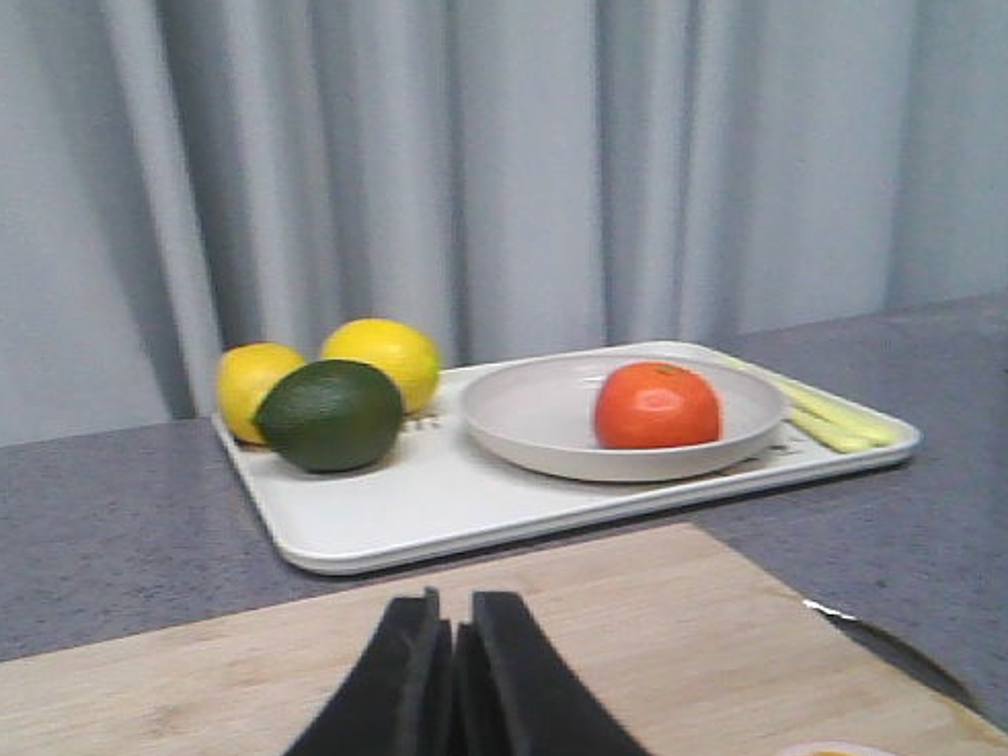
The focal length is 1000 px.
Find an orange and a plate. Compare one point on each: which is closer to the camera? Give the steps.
Orange: at (653, 405), depth ≈ 53.7 cm
Plate: at (526, 411), depth ≈ 68.5 cm
Depths: 53.7 < 68.5
Closer: orange
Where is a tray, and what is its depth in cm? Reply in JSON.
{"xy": [440, 498], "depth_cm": 55.2}
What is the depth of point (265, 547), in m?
0.509
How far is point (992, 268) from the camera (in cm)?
99.8
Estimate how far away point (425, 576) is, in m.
0.439
